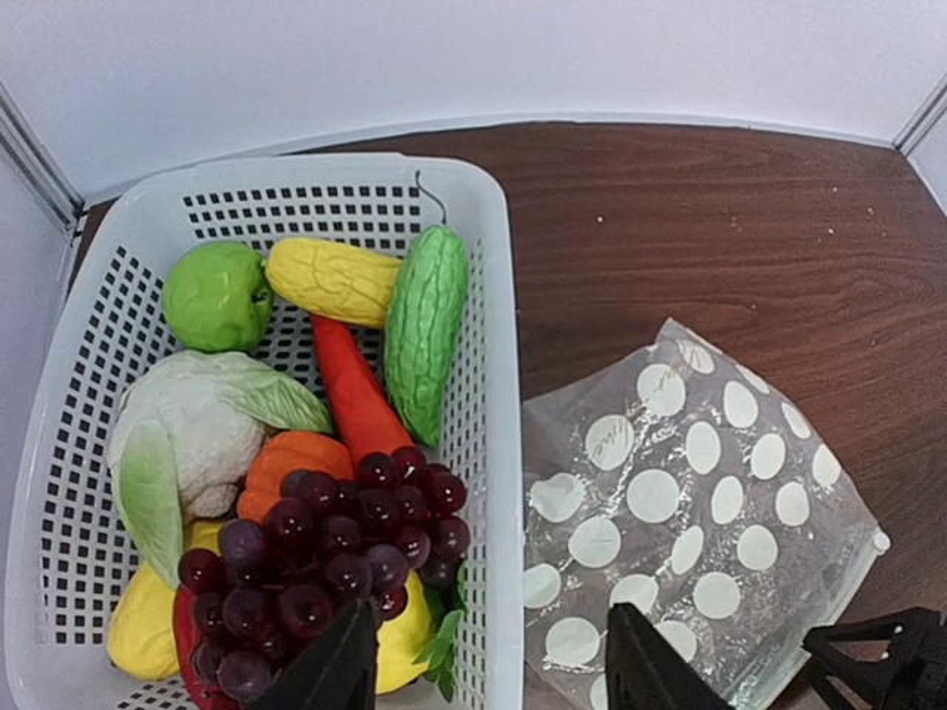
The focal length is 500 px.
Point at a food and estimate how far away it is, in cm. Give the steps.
Pixel: (422, 326)
Edge pixels: (405, 422), (441, 226)
Size in pixels = sqrt((441 - 405)^2 + (422 - 226)^2) = 199 px
Real size ≈ 11.5 cm
Distance from the camera = focal length * real size / size in pixels = 500 * 11.5 / 199 = 28.9 cm
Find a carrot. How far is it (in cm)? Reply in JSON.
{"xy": [370, 425], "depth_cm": 27.4}
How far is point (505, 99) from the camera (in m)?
0.455
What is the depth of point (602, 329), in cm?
36.5
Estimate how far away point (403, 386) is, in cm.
28.2
